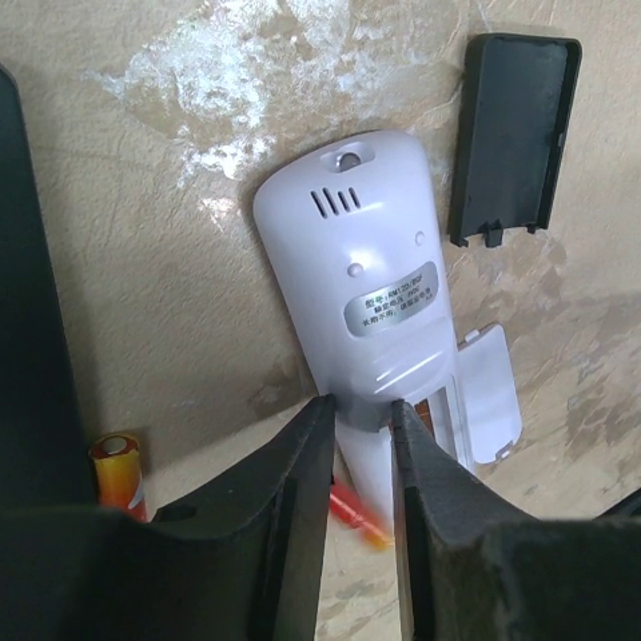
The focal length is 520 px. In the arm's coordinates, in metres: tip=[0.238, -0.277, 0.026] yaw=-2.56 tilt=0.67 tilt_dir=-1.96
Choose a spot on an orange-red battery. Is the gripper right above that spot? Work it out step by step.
Orange-red battery: pixel (112, 454)
Going straight down, the gripper lands at: (361, 410)
Error right in the image ≈ -0.063 m
Error up in the image ≈ 0.008 m (as if seen from straight overhead; perspective puts the point's pixel below the landing spot)
Image right, in the arm's axes = (cos(yaw), sin(yaw)) = (cos(-2.56), sin(-2.56)) = (-0.836, -0.549)
Image up, in the arm's axes = (-sin(yaw), cos(yaw)) = (0.549, -0.836)
Move = error right × image right + error up × image up = -0.063 × (-0.836, -0.549) + 0.008 × (0.549, -0.836) = (0.057, 0.028) m
New position = tip + move = (0.238, -0.277) + (0.057, 0.028) = (0.295, -0.249) m
Distance to move = √(0.057² + 0.028²) = 0.064 m
Lined up (within 0.02 m)? 0.064 ≥ 0.02, so no
